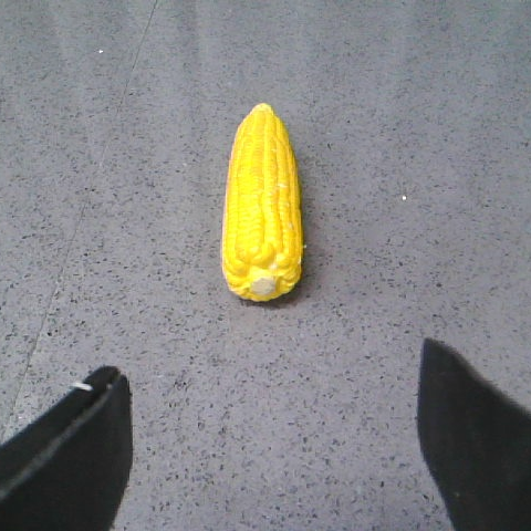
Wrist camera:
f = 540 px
**How far are the fingers' ends from the corn?**
About 0.19m.

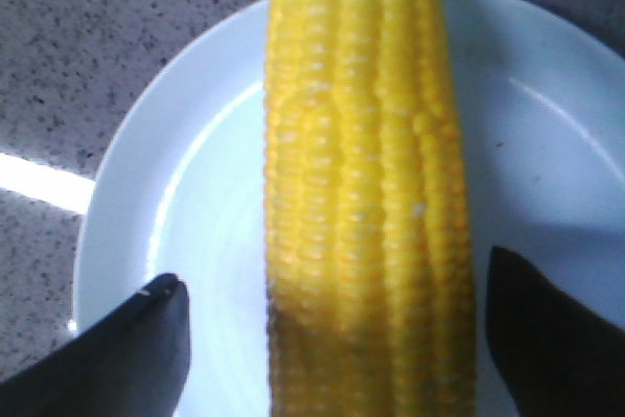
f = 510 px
**How far are the fingers' ends from the plate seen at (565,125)?**
About 0.07m.

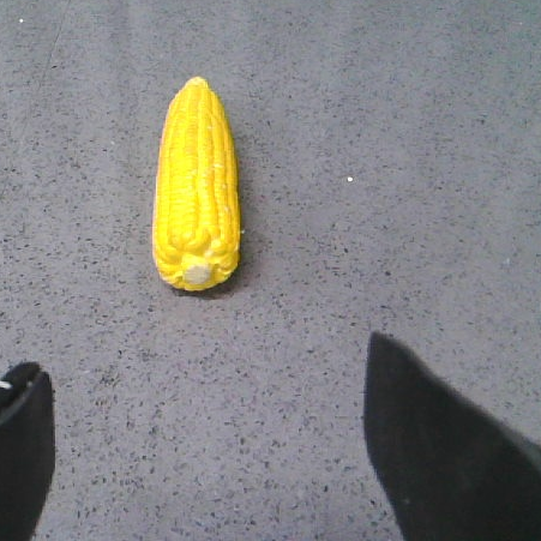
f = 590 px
**How far are the fingers' ends from the corn?**
About 0.19m.

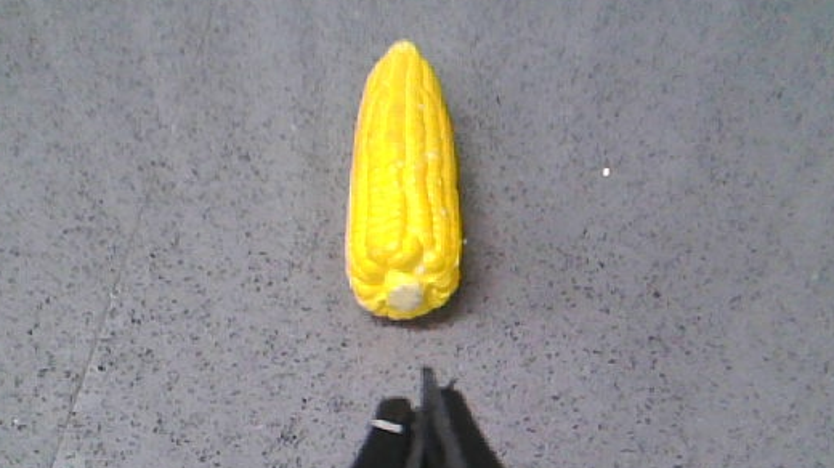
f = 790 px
**How far are the fingers' ends from the corn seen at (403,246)?**
About 0.19m.

